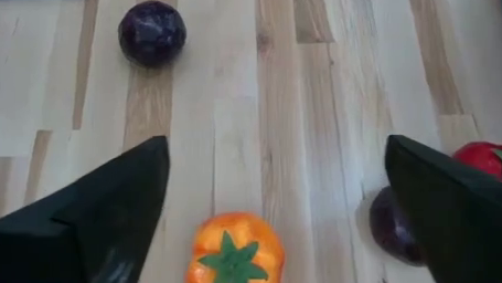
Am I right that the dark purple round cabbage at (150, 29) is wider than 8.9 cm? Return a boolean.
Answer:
false
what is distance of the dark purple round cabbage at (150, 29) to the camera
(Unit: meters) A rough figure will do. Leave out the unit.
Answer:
0.33
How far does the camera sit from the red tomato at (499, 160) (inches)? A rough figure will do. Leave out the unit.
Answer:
11
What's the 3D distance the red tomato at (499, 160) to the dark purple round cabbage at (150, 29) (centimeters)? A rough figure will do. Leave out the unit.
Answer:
31
